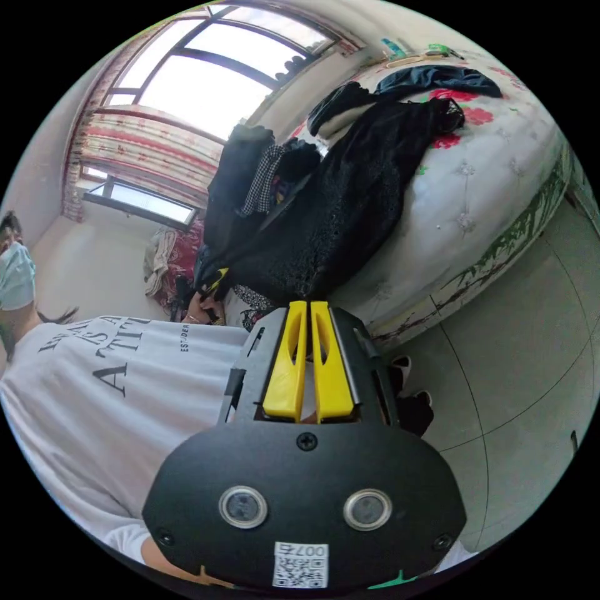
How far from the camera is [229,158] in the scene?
557 mm

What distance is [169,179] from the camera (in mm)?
1388

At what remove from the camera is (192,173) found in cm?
144.2

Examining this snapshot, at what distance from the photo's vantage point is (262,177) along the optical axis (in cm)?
63.1

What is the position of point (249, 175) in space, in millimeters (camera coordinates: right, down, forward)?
(-225, -572, 625)

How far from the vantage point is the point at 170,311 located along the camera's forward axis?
5.420 ft

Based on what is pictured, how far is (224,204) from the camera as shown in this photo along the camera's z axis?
0.716 meters

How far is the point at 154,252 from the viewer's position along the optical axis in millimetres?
1525

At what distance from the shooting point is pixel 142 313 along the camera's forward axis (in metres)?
1.465

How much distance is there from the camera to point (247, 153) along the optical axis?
0.553 m

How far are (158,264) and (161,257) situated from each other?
0.093 metres

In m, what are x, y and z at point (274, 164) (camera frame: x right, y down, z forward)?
(-0.112, -0.603, 0.594)

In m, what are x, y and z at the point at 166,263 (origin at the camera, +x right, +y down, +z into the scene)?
(-1.341, -0.438, 1.425)
